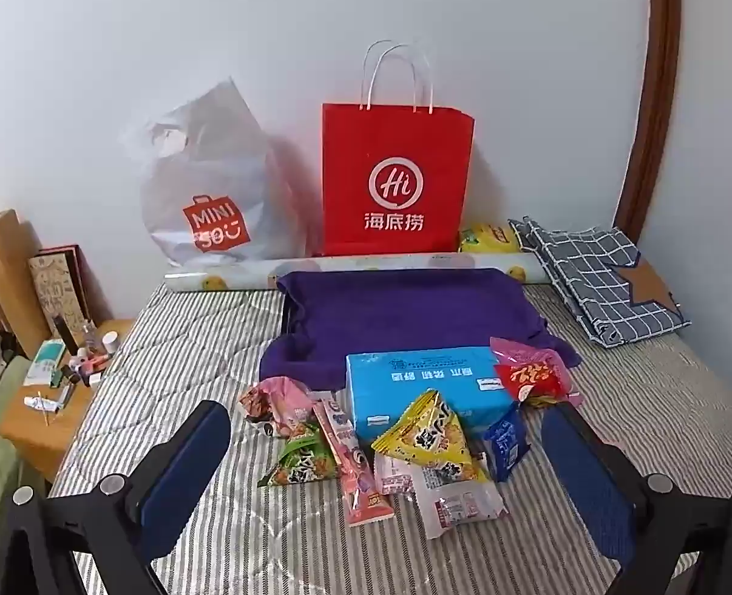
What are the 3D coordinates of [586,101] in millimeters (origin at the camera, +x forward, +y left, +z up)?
(578, -436, 398)

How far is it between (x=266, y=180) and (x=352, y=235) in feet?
0.56

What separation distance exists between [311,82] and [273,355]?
17.59 inches

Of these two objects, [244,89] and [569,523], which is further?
[244,89]

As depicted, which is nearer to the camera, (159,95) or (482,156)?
(159,95)

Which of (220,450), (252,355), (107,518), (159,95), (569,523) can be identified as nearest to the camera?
(107,518)

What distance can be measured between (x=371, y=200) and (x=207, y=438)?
0.52 meters

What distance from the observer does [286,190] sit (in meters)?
0.57

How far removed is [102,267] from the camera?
0.69 metres

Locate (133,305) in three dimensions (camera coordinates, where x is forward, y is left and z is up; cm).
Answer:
(76.0, 55.1, -1.9)

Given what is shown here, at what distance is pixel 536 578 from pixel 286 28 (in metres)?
0.77

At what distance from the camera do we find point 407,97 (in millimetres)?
574

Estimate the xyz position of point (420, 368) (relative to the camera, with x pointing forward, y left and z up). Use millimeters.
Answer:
(345, -51, -67)

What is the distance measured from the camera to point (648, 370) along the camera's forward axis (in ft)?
1.36

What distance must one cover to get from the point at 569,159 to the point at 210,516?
2.724 ft

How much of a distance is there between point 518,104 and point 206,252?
606mm

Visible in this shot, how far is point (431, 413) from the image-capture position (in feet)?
0.91

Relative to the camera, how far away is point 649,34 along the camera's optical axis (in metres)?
0.47

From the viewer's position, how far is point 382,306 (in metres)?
0.53

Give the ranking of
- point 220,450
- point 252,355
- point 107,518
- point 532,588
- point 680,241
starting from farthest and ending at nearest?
point 680,241 → point 252,355 → point 532,588 → point 220,450 → point 107,518

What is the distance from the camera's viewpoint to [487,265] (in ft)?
1.93

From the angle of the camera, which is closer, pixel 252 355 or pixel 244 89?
pixel 252 355

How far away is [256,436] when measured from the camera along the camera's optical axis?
340mm
